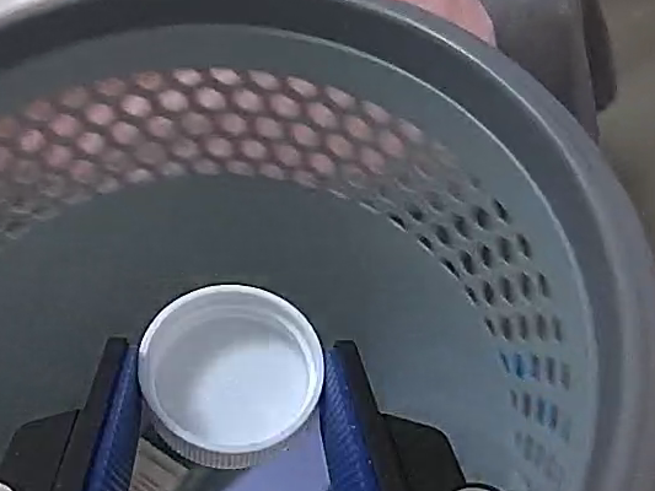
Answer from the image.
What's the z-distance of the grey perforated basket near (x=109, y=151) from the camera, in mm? 299 millimeters
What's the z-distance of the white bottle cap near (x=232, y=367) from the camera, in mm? 124 millimeters
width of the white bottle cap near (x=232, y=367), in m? 0.030 meters
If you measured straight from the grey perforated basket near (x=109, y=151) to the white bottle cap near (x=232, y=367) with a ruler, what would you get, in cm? 18.7 centimeters
